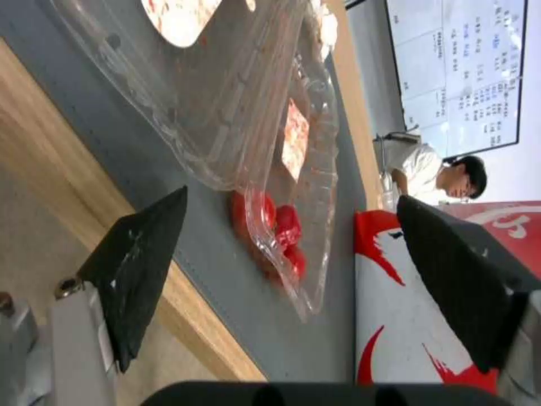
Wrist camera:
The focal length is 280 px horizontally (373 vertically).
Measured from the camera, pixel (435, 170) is 224 cm away.
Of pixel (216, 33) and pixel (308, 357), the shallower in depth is pixel (216, 33).
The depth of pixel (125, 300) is 8 cm.
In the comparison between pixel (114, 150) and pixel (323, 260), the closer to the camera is pixel (114, 150).
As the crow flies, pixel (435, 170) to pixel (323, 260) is 244 cm.
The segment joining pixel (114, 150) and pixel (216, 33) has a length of 9 cm.
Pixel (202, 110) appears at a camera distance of 15 cm.
